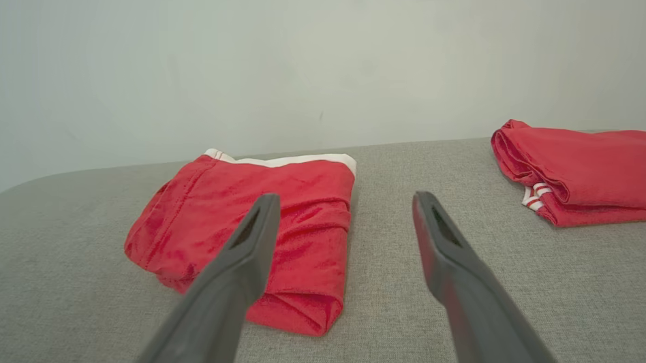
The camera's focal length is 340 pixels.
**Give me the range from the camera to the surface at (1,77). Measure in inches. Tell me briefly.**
The distance between the lens and the surface at (1,77) is 30.1 inches.

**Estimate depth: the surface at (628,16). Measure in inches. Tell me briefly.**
Measured from the camera, the surface at (628,16) is 19.3 inches away.

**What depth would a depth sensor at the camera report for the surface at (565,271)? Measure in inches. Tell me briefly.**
The range from the camera to the surface at (565,271) is 8.7 inches.

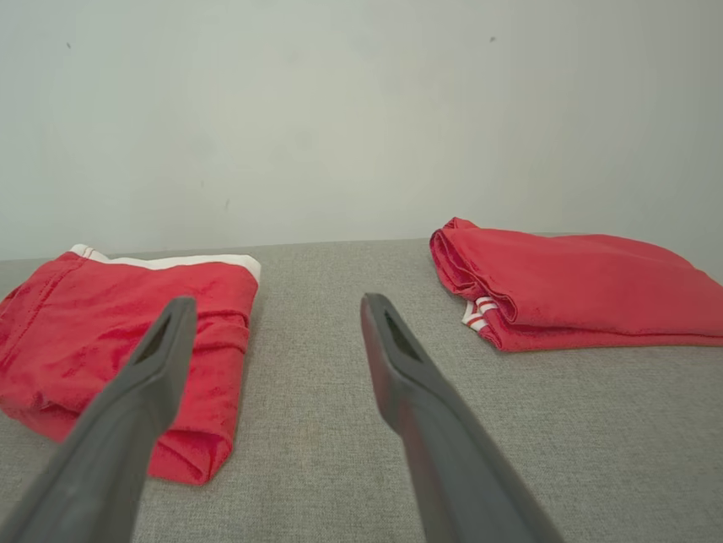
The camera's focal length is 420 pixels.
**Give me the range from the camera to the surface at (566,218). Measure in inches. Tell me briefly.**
The distance between the lens and the surface at (566,218) is 27.5 inches.

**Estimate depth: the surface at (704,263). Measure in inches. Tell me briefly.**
Measured from the camera, the surface at (704,263) is 29.4 inches away.

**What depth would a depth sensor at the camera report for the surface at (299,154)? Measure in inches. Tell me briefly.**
The range from the camera to the surface at (299,154) is 24.4 inches.

